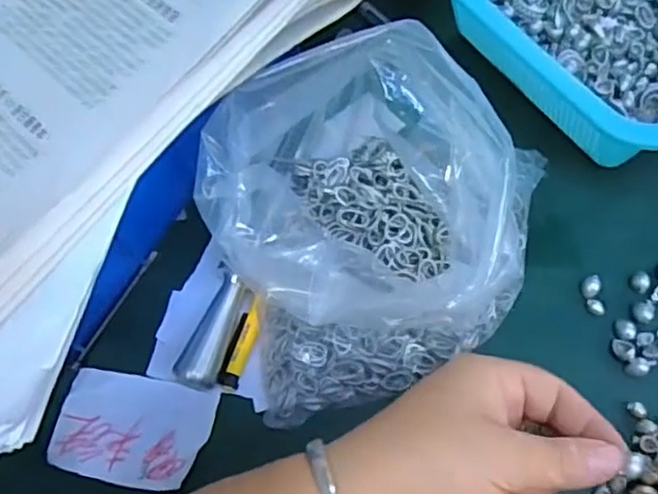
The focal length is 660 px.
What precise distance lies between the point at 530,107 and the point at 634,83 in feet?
0.21

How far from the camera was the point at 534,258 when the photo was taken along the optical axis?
353 mm

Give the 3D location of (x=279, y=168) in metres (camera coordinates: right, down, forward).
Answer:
(-0.027, -0.044, 0.371)

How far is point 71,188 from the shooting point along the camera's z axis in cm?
27.8

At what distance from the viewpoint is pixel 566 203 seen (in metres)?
0.37

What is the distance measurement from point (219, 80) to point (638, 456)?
233 millimetres

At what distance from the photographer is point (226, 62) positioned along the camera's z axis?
0.953ft

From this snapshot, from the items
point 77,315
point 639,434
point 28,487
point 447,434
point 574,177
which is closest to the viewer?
point 447,434

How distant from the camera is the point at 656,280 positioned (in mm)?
340

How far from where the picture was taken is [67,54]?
0.30 metres

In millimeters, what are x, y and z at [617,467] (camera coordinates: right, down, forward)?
(113, 87, 247)

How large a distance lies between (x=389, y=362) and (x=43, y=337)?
158 millimetres

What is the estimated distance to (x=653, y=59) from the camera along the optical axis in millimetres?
390

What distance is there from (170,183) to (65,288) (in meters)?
0.11

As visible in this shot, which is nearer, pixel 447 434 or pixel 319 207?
pixel 447 434

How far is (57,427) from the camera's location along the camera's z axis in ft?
1.11

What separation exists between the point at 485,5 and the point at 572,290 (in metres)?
0.16

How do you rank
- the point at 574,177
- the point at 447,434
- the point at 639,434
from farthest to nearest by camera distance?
the point at 574,177 → the point at 639,434 → the point at 447,434

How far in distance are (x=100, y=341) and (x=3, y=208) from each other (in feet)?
0.36

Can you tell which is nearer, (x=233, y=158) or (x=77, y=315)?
(x=77, y=315)

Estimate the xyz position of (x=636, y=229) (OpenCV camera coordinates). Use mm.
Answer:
(173, -10, 356)

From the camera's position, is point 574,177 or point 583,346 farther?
point 574,177

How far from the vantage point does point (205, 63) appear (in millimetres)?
286
